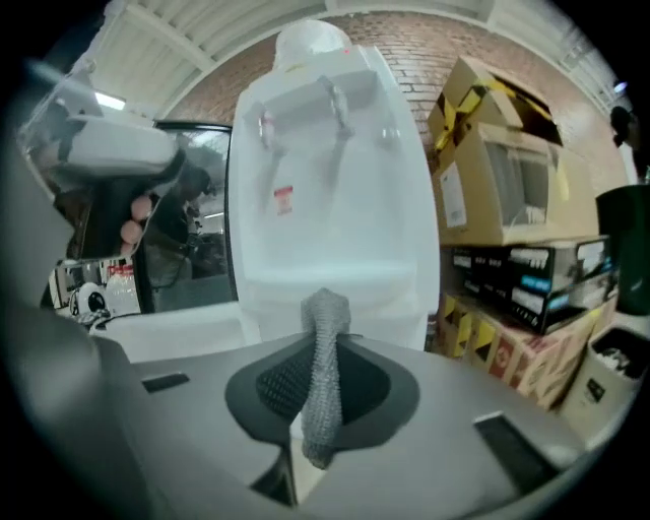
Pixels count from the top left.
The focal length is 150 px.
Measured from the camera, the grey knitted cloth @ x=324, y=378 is 3.2 inches away.
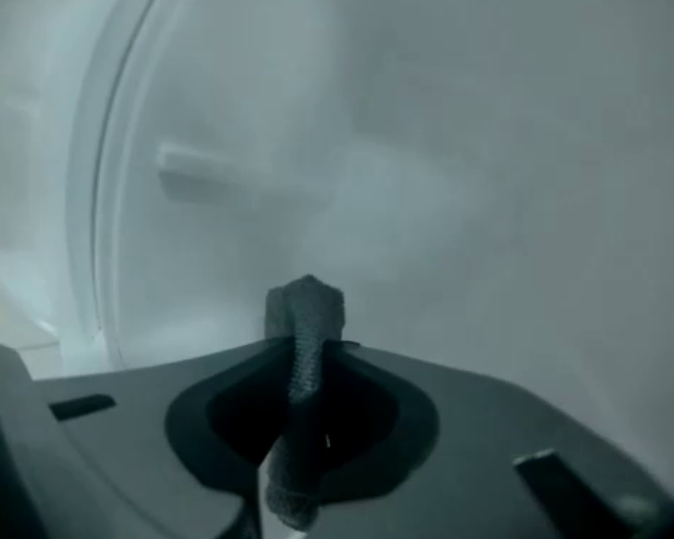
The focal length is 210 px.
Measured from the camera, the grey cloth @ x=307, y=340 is 4.0 inches away.
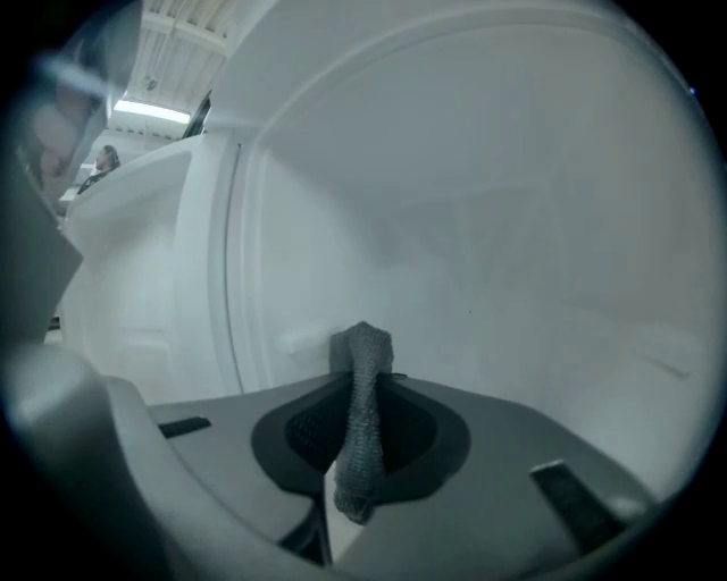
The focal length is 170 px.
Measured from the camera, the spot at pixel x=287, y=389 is 2.7 inches away.
